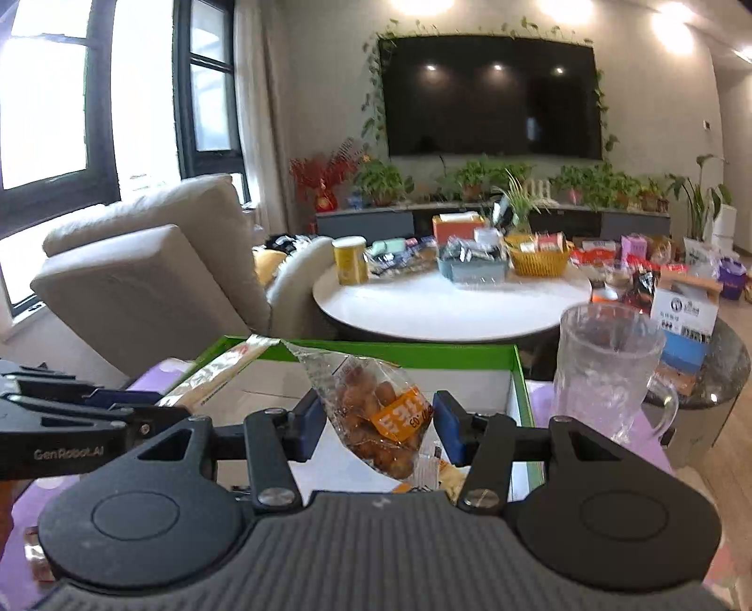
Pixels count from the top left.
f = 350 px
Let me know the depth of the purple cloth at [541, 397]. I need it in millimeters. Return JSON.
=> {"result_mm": 298}
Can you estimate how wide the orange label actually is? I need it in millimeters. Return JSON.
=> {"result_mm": 14}
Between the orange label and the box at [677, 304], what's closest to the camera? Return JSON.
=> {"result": "orange label"}
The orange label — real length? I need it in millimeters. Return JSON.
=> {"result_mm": 20}
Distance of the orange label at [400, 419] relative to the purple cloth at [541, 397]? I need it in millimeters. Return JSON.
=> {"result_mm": 233}
